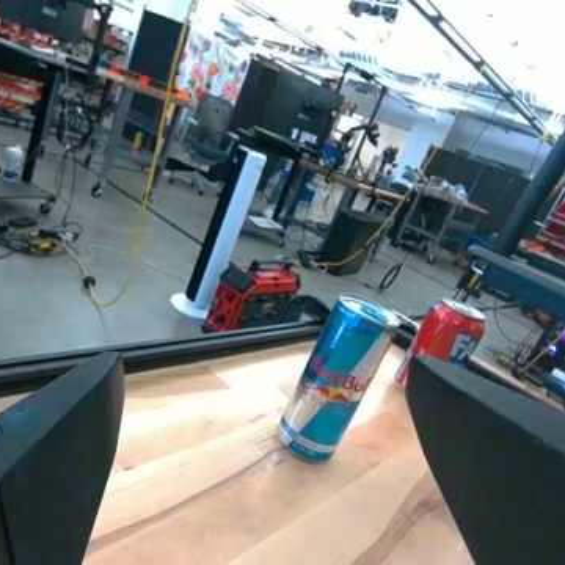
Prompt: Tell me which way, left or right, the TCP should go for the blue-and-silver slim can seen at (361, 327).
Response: Right

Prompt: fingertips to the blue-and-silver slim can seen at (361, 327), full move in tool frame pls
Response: Right by 0.094 meters, then down by 0.101 meters, then forward by 0.250 meters

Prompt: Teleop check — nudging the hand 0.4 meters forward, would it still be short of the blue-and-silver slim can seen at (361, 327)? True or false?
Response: False

